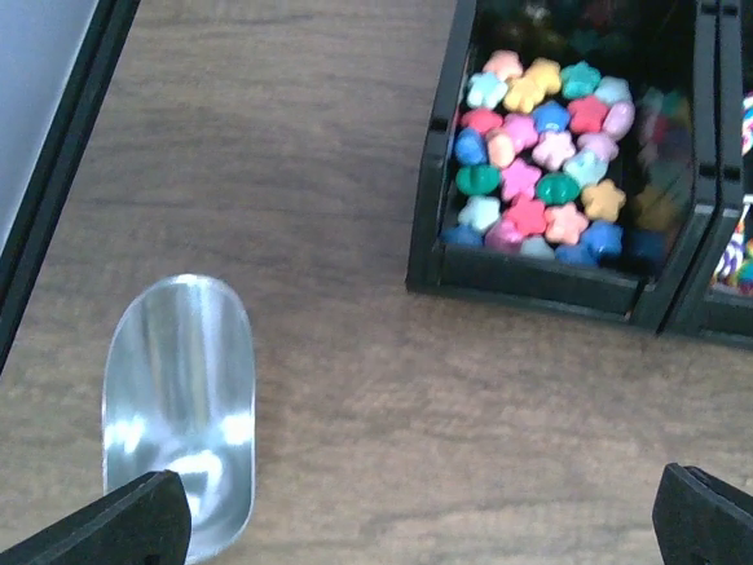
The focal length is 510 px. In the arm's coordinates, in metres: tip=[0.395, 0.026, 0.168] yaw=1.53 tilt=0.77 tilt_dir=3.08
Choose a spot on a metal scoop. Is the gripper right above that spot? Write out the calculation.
Metal scoop: pixel (183, 401)
Where the gripper would land: (415, 495)
Error right in the image: about -0.103 m
Error up in the image: about 0.040 m
Image right, in the arm's axes = (cos(yaw), sin(yaw)) = (cos(1.53), sin(1.53)) = (0.041, 0.999)
Image up, in the arm's axes = (-sin(yaw), cos(yaw)) = (-0.999, 0.041)
Move = error right * image right + error up * image up = -0.103 * (0.041, 0.999) + 0.040 * (-0.999, 0.041) = (-0.044, -0.101) m
Target = tip + move = (0.395, 0.026) + (-0.044, -0.101) = (0.351, -0.075) m
Length of the move = sqrt((-0.044)^2 + (-0.101)^2) = 0.110 m
Lined up (within 0.02 m)? 0.110 >= 0.02, so no
